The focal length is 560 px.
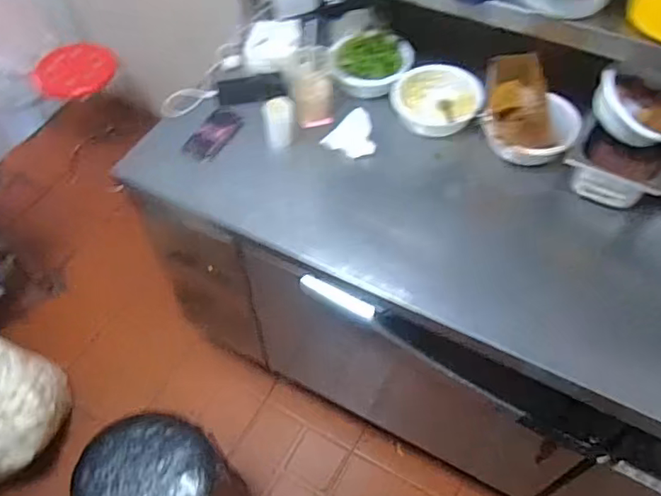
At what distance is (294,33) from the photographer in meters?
1.248

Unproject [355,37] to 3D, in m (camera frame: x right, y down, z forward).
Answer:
(0.051, -0.447, 1.256)

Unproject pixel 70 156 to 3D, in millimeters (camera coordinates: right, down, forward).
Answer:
(-1044, -364, 2250)

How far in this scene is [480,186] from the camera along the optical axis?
1219 mm

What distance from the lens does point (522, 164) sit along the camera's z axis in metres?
1.122

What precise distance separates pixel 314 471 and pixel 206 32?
1543 millimetres

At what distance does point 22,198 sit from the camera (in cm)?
210.6

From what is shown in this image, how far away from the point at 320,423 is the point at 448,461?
0.365m

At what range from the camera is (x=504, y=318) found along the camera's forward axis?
1.308 m

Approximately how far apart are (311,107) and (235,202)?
0.847 ft

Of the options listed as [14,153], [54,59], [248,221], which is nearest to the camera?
[248,221]

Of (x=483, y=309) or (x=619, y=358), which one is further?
(x=483, y=309)

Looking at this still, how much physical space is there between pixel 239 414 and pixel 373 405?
1.270 feet

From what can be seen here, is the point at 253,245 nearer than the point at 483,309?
Yes

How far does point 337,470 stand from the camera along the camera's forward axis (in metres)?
1.534

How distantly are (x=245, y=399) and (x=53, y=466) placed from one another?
55.5cm

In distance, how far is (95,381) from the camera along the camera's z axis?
5.476 ft

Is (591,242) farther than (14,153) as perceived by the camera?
No

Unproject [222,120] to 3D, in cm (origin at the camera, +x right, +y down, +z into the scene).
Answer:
(-22.1, -25.6, 116.3)

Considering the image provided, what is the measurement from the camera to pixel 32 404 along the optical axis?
1.421 metres

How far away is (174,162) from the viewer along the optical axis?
1095 mm

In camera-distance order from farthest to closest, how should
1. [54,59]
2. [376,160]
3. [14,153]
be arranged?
[14,153] → [54,59] → [376,160]

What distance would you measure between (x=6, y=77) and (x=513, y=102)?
2.084 meters
